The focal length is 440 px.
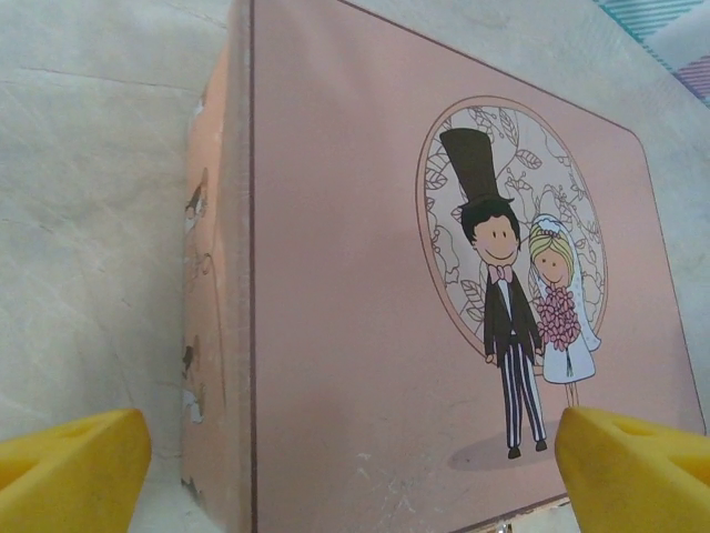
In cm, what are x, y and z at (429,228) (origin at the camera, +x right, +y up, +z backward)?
(2.7, 1.3, -14.7)

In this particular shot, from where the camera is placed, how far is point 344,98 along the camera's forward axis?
0.138 meters

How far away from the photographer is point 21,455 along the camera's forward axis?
0.070 m

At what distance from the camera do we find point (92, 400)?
15.8cm

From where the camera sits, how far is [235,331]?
107 mm

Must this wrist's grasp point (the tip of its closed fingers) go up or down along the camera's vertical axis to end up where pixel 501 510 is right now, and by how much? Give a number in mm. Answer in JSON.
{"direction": "down", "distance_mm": 43}

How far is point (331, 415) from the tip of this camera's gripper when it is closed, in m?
0.023

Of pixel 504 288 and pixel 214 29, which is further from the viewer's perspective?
pixel 214 29

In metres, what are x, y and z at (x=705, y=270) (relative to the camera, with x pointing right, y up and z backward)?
(0.396, -0.003, -0.479)

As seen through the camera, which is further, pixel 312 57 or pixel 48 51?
pixel 48 51

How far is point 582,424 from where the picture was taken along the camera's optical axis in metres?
0.084

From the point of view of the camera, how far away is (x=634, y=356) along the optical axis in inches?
7.88

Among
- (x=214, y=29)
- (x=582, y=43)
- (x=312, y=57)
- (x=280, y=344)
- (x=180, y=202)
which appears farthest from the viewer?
(x=582, y=43)

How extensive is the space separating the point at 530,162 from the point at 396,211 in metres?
0.084

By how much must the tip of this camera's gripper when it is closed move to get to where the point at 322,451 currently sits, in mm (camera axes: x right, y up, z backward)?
(-8, -12, -18)

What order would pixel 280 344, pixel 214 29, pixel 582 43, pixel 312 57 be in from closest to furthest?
pixel 280 344 → pixel 312 57 → pixel 214 29 → pixel 582 43

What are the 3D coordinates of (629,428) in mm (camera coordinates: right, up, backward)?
(52, -29, -79)

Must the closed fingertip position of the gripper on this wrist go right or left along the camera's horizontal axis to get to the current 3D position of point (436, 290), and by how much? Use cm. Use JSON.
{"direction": "right", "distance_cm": 2.8}

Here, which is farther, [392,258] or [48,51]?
[48,51]

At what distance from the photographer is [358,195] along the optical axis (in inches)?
5.26

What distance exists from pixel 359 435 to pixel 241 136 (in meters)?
0.087

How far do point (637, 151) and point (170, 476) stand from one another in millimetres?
289

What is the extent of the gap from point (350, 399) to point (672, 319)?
202mm

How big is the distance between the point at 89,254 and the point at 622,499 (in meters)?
0.180

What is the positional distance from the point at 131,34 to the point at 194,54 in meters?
0.028

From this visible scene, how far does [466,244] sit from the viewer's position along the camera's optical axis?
156 mm

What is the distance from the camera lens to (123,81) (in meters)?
0.187
